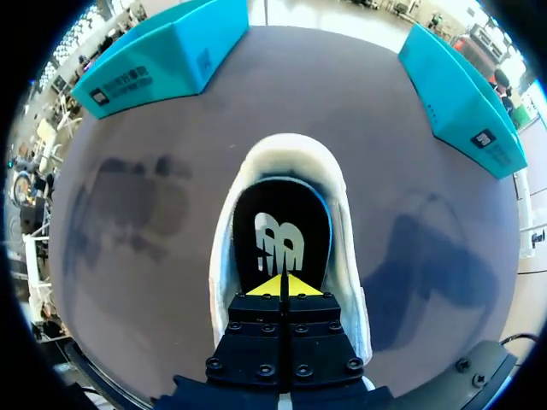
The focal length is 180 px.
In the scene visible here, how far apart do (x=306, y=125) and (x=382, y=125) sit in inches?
4.69

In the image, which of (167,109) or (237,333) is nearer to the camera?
(237,333)

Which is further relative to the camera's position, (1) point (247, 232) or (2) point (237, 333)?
(1) point (247, 232)

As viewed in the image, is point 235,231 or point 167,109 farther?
point 167,109

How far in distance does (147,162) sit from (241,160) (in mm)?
148

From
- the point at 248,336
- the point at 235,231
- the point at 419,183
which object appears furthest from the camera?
the point at 419,183

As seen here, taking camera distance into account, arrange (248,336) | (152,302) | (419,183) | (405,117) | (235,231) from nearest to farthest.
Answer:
(248,336) < (235,231) < (152,302) < (419,183) < (405,117)

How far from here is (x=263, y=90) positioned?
22.3 cm

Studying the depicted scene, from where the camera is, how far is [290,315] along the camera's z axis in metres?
0.072

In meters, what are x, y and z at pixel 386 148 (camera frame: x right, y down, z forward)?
(0.140, -0.086, 0.210)

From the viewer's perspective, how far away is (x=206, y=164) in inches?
7.77

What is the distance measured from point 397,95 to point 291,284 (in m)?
0.361

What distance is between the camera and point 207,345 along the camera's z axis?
0.155 meters

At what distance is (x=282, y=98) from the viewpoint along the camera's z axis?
0.723ft

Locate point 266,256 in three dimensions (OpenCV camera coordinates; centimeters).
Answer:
(-1.2, 2.9, 10.9)

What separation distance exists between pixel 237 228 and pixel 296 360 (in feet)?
0.253

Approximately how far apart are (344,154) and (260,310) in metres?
0.194

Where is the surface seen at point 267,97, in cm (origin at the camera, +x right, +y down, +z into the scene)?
(-2.6, -16.0, 22.0)

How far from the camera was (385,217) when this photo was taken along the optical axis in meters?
0.191

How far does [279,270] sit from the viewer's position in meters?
0.112

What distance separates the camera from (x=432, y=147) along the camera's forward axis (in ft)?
0.713

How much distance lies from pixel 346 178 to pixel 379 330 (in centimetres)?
19.4

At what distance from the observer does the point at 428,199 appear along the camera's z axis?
198mm
